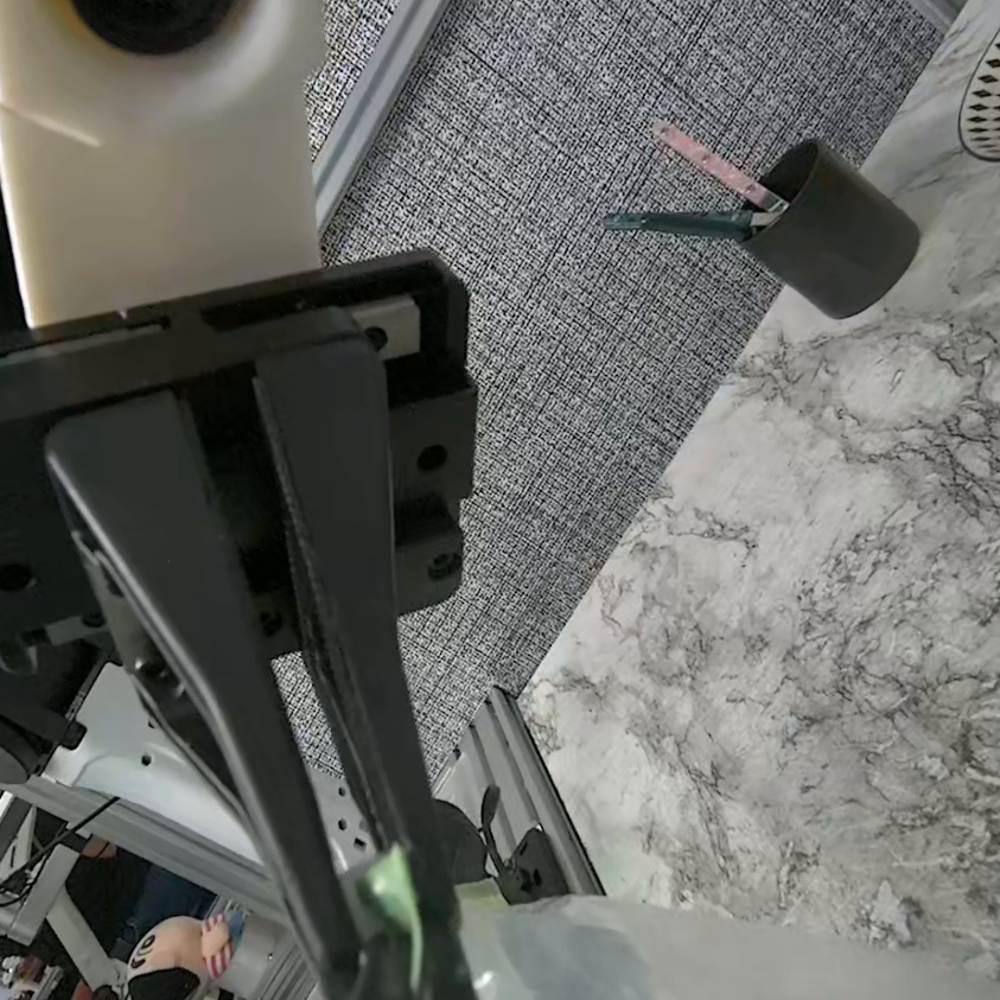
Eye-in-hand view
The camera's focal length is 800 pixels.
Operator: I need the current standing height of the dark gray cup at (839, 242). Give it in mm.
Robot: 96 mm
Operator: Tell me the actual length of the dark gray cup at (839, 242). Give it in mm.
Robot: 130 mm
